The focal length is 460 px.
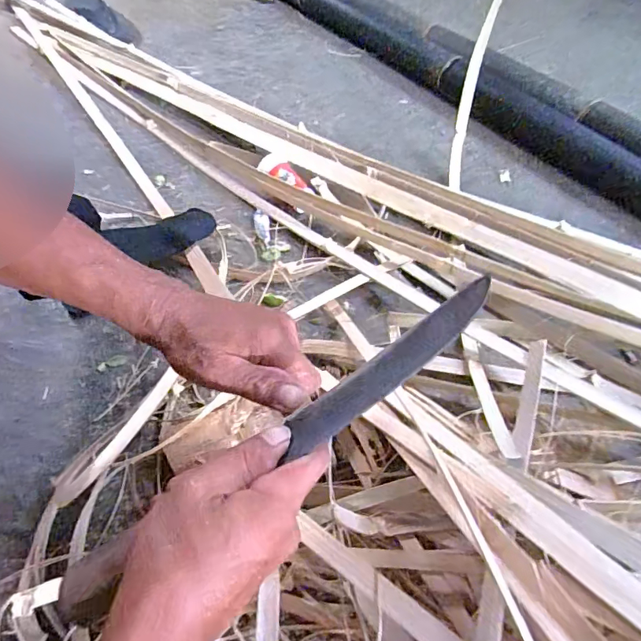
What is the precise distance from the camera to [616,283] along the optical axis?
0.608 m

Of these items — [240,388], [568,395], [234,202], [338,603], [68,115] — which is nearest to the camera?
[240,388]

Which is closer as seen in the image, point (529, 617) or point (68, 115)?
point (529, 617)

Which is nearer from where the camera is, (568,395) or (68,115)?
(568,395)

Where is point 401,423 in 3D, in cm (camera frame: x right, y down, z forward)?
(8.1, 10.3, 45.9)

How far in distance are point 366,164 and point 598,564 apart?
650 mm

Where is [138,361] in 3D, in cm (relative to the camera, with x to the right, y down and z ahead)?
(-23.9, 5.3, 60.0)

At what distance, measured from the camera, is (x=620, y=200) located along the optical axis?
0.752 m

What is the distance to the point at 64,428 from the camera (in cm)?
54.8

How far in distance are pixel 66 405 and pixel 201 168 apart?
1.591 ft

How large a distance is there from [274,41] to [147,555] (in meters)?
1.185

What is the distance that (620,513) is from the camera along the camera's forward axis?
1.353 ft

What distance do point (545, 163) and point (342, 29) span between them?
63.9cm

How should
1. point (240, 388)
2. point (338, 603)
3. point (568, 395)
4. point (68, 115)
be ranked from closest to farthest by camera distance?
1. point (240, 388)
2. point (338, 603)
3. point (568, 395)
4. point (68, 115)

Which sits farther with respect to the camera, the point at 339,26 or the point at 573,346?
the point at 339,26

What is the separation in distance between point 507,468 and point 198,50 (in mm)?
1153

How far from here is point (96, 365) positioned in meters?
0.597

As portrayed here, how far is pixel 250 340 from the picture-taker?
309mm

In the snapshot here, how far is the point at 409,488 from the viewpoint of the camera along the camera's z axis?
44.6 centimetres

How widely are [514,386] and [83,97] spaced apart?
104.4 centimetres

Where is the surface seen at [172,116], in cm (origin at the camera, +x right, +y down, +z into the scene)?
(-30.0, -41.4, 93.1)

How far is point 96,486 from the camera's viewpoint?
478 millimetres

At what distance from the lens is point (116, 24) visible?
3.837ft
